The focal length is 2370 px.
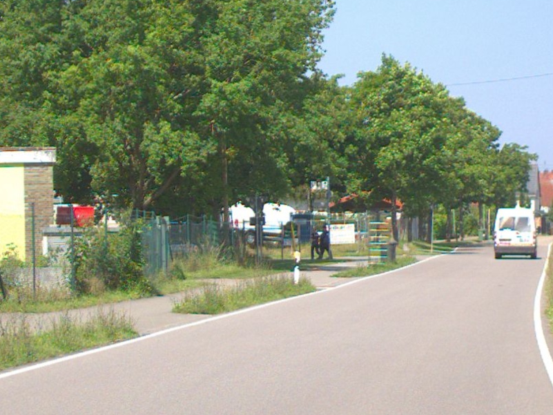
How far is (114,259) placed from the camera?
53.5 metres

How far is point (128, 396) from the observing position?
2153cm

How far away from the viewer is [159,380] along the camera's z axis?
77.8 feet

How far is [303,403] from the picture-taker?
2072cm

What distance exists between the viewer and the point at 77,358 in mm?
27811

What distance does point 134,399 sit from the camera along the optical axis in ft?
69.7

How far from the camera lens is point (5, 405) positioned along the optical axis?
2047 cm

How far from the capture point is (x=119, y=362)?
2741 cm

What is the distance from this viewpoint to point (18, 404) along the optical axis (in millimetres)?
20460

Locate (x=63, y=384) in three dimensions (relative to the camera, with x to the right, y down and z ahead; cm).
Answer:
(-211, 174, 2338)
